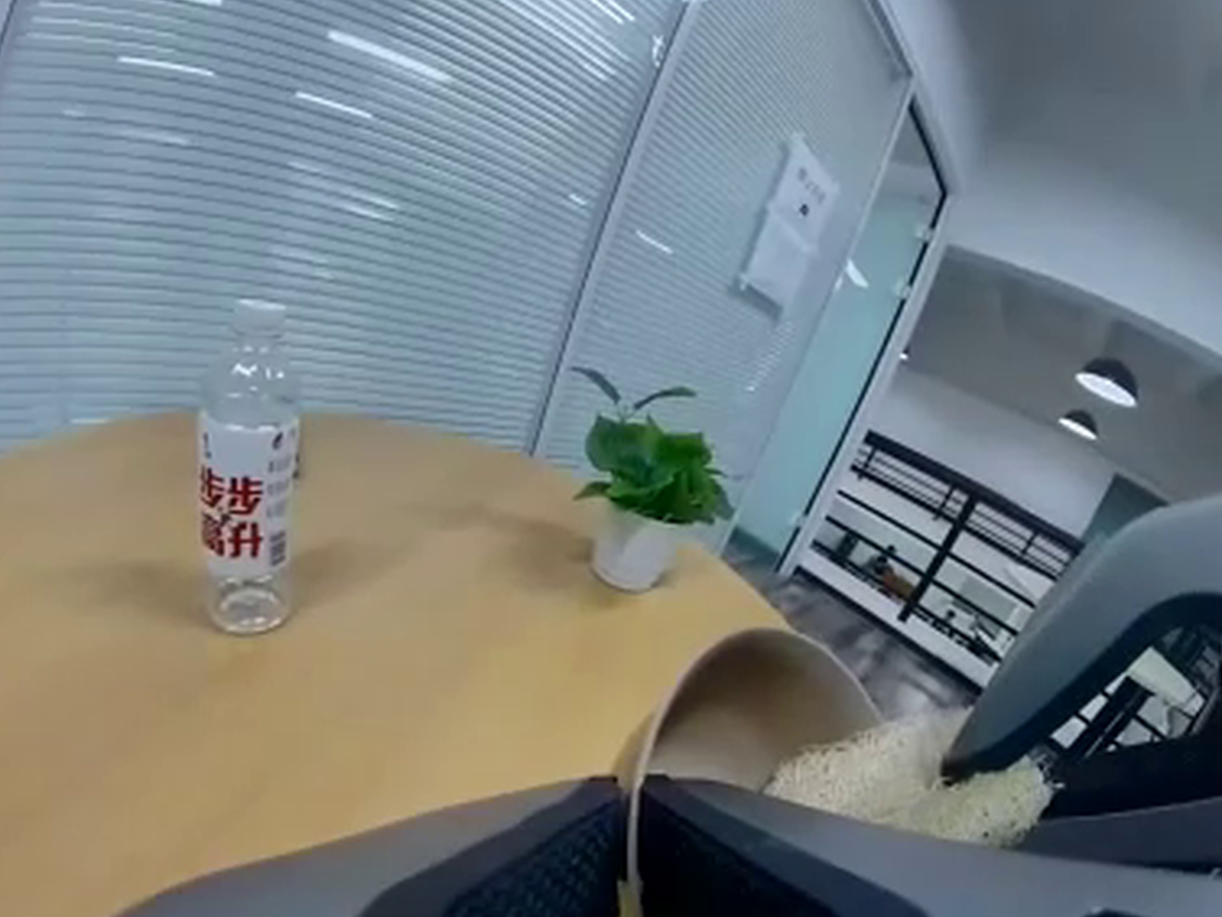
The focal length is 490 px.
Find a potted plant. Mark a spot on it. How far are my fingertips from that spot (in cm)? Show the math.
Where the fingertips would meet: at (657, 758), depth ≈ 11.0 cm
Potted plant: at (664, 486), depth ≈ 49.3 cm
Ahead = object depth - fingertip depth = 49.3 - 11.0 = 38.3 cm
Right of the fingertips ≈ 3.3 cm
Down from the fingertips ≈ -10.1 cm
Distance = sqrt(ahead^2 + right^2 + down^2) = sqrt(38.3^2 + 3.3^2 + (-10.1)^2) = 39.7 cm
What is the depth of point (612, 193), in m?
0.917
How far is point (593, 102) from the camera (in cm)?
77.6
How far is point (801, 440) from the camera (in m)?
2.176
